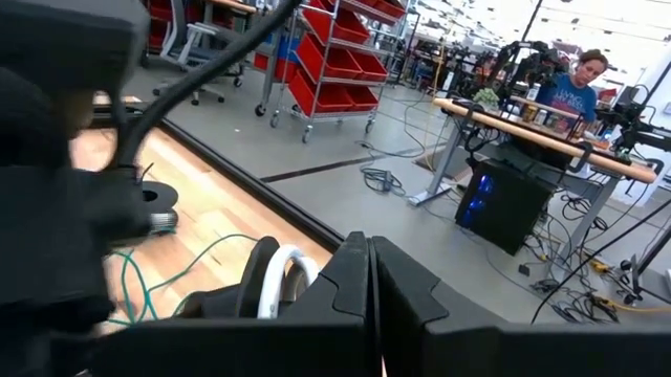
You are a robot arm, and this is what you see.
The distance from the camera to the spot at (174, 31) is 3.2m.
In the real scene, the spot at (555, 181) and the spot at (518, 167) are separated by 0.2m, point to point.
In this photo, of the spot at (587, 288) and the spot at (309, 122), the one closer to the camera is the spot at (587, 288).
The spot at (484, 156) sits 2.4m from the camera.
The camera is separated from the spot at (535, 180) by 2.1m.
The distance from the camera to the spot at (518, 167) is 2.2m.
